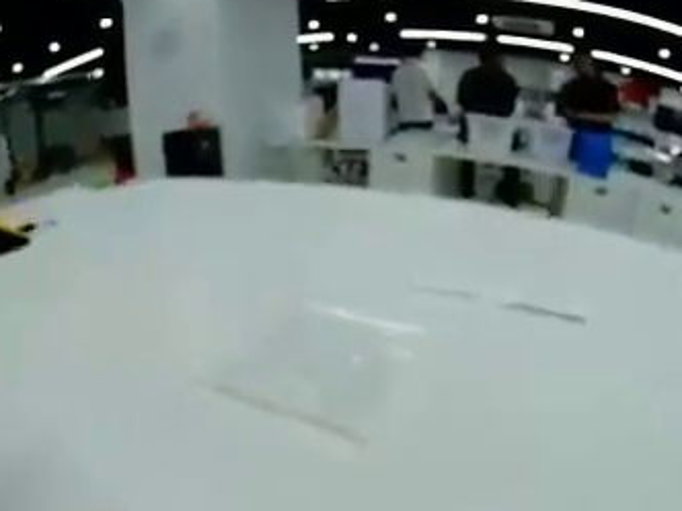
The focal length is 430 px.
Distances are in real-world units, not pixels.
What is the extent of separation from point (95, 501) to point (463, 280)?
590 millimetres

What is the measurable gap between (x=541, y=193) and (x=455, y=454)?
160.01 inches

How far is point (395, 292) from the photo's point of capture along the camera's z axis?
621 millimetres

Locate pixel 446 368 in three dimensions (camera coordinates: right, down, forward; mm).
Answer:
(115, 118, 445)

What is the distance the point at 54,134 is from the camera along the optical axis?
15.094 ft

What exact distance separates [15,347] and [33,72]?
591.5 centimetres

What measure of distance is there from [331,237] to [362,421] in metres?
0.525

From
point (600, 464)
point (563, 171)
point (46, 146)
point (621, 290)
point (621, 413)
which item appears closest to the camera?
point (600, 464)

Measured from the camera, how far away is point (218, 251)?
30.52 inches

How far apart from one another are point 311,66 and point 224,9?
282.6cm

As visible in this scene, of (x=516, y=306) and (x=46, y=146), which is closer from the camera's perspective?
(x=516, y=306)

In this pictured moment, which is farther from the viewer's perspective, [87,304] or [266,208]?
[266,208]

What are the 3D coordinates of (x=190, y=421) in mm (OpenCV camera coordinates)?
(-133, 148, 350)

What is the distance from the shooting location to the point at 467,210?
3.708 ft

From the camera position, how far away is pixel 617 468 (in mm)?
296

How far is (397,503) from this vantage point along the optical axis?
0.278 meters

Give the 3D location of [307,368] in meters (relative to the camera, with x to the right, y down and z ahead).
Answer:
(-0.035, 0.118, 0.440)

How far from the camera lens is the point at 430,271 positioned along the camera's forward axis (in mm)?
702

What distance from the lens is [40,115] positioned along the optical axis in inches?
176.12

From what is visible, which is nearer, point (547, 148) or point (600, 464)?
point (600, 464)

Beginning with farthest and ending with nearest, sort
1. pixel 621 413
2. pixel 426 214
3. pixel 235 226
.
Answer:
pixel 426 214 → pixel 235 226 → pixel 621 413

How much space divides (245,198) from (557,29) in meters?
6.032

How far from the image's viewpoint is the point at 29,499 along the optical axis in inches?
9.22
